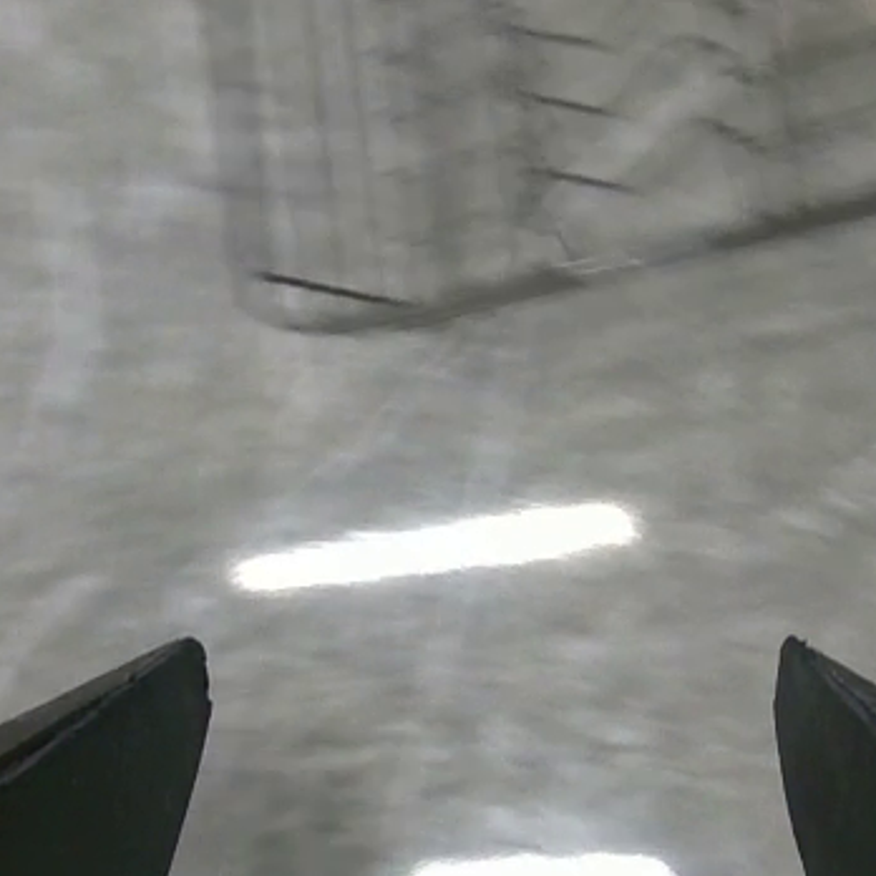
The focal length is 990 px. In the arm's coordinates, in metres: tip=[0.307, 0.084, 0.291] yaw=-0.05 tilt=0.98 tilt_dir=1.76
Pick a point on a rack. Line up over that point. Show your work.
Rack: at (464, 127)
Where the gripper would land: (741, 626)
Gap right in the image ≈ -0.125 m
Gap up in the image ≈ 0.234 m
Image right, in the arm's axes = (cos(yaw), sin(yaw)) = (cos(-0.05), sin(-0.05)) = (0.999, -0.050)
Image up, in the arm's axes = (-sin(yaw), cos(yaw)) = (0.050, 0.999)
Move = gap right × image right + gap up × image up = -0.125 × (0.999, -0.050) + 0.234 × (0.050, 0.999) = (-0.113, 0.240) m
New position = tip + move = (0.307, 0.084) + (-0.113, 0.240) = (0.194, 0.324) m
Distance to move = √((-0.113)² + 0.240²) = 0.265 m
Lined up before the move (within 0.02 m)? 0.265 ≥ 0.02, so no
